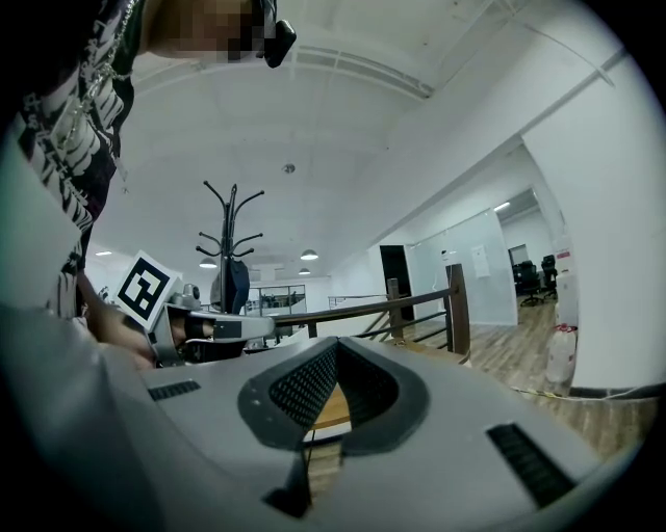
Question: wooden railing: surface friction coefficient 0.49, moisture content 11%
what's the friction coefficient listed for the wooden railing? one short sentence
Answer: the wooden railing's friction coefficient is listed as 0.49.

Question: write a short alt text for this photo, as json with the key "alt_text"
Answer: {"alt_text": "fisheye view from a gripper in a white-walled office, with a coat rack, a wooden railing and a person in a patterned top"}

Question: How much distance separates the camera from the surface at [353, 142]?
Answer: About 2.41 m.

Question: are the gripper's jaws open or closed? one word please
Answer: open

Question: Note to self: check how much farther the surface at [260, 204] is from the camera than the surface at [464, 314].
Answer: About 2.18 m.

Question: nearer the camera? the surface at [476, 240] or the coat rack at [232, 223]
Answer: The coat rack at [232, 223].

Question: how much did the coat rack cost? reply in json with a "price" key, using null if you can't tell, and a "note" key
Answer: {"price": null, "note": "can't tell the price of the coat rack from a photo"}

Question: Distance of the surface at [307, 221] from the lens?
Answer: About 4.80 m.

